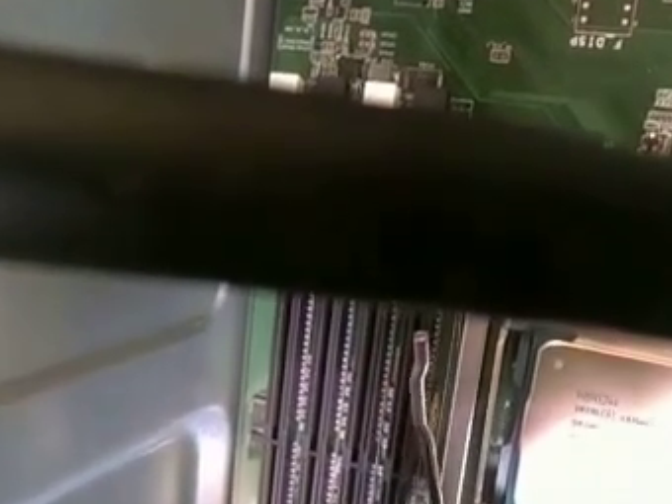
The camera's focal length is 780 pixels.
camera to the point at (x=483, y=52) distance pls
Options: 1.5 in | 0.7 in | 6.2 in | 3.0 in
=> 6.2 in
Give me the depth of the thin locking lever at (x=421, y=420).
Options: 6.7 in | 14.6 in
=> 6.7 in
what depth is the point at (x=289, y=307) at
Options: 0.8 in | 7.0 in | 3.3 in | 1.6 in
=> 7.0 in
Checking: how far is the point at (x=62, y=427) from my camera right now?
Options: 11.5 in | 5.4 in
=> 5.4 in
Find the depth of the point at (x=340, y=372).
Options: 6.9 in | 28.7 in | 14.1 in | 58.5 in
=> 6.9 in
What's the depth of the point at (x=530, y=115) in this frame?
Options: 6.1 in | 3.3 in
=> 6.1 in
